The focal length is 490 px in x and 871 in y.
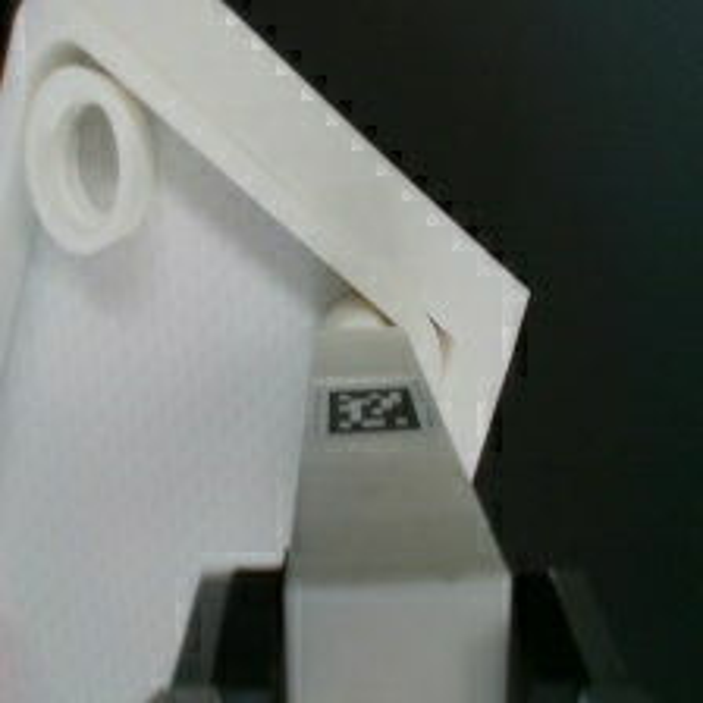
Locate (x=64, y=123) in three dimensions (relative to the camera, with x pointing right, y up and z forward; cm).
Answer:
(-9.7, 4.1, 16.5)

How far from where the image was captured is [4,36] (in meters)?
0.179

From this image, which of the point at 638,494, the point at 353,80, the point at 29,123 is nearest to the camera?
the point at 29,123

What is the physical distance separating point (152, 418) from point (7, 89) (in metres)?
0.081

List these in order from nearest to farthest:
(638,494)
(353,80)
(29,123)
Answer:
(29,123) → (353,80) → (638,494)

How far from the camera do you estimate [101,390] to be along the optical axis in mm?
198

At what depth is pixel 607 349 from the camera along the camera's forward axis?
0.700 ft

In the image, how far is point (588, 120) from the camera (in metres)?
0.201

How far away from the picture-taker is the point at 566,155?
20.2 centimetres

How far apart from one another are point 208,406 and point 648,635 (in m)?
0.208

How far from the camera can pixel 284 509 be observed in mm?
210

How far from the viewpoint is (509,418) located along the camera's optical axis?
0.213 meters

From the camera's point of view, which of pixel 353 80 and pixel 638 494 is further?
pixel 638 494

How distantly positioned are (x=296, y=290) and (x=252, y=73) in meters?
0.054

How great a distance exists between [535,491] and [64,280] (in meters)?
0.199

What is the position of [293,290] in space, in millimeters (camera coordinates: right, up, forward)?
(-25, 13, 198)

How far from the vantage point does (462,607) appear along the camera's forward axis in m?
0.068

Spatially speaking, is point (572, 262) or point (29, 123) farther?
point (572, 262)

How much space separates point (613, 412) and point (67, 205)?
22.0 cm

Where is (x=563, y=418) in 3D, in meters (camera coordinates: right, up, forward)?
(0.090, -0.018, 0.216)

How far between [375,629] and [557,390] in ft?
0.554

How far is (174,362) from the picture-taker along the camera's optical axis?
0.198m

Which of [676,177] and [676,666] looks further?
[676,666]
